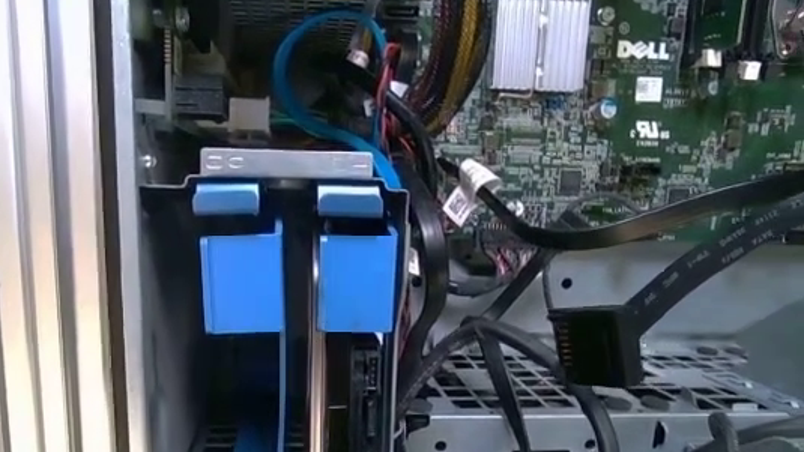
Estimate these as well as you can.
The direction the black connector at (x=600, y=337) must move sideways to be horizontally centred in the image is left.
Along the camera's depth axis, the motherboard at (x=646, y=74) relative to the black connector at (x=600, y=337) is farther.
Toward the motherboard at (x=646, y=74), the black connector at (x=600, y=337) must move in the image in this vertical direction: up.
